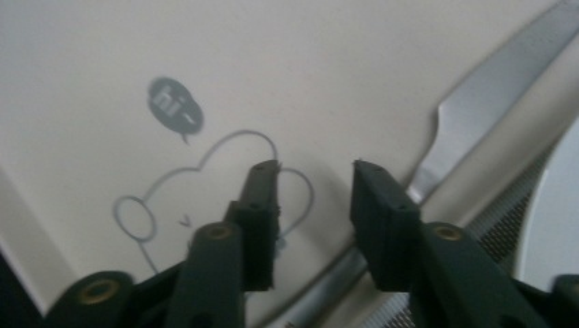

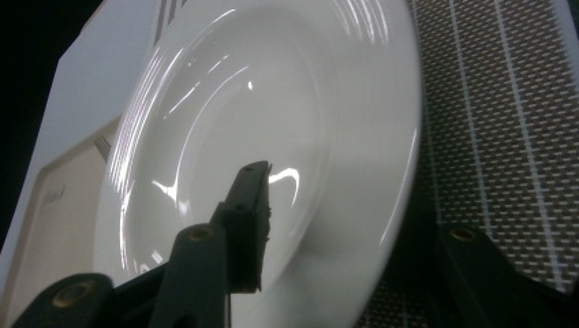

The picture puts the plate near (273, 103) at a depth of 15.7 centimetres.
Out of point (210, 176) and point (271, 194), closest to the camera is point (271, 194).
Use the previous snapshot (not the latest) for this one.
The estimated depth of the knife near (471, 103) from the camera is 12.5 centimetres.
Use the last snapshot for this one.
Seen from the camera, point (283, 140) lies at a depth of 14.3 centimetres.
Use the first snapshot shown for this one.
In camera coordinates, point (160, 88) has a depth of 13.6 centimetres.
